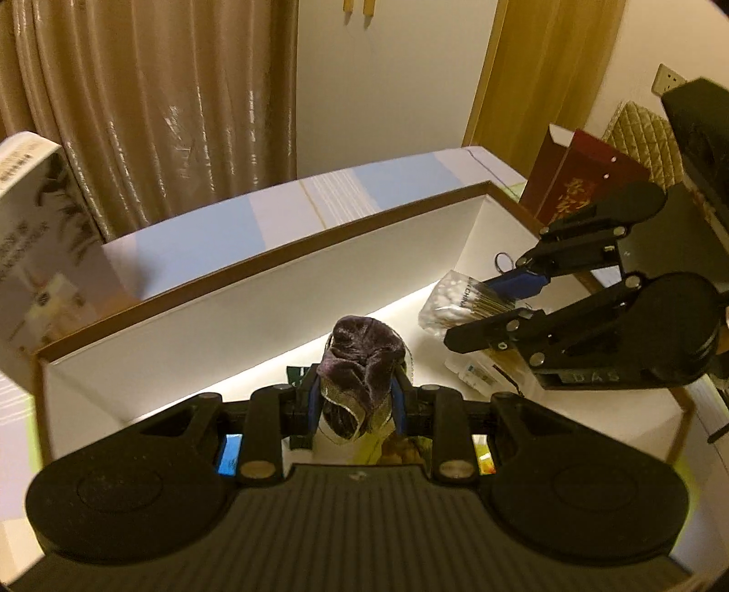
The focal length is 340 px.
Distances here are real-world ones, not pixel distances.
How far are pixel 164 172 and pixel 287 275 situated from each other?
1230 mm

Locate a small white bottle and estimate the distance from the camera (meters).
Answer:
(474,374), 0.247 meters

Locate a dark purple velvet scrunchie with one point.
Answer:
(360, 360)

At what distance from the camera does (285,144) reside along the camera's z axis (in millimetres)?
1276

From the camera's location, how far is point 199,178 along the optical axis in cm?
119.6

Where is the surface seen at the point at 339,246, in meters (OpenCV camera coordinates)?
(-0.011, -0.027, 0.205)

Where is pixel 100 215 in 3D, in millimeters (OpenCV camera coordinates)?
(-961, -276, 973)

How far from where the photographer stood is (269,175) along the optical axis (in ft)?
4.457

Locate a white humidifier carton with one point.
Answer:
(41,246)

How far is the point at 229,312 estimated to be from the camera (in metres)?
0.192

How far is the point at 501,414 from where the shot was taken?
8.0 cm

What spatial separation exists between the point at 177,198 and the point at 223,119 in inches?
15.11

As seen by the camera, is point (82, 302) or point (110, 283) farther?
point (110, 283)

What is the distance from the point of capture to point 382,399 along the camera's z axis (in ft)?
0.444

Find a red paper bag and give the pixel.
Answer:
(579, 182)

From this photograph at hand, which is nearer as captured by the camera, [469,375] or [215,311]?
[215,311]

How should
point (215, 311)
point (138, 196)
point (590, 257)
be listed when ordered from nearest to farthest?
point (590, 257)
point (215, 311)
point (138, 196)

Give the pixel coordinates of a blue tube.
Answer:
(229, 453)

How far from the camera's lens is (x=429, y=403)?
102 mm

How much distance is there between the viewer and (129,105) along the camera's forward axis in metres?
0.817

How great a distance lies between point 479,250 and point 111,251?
39.3cm

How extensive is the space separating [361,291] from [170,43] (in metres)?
1.097
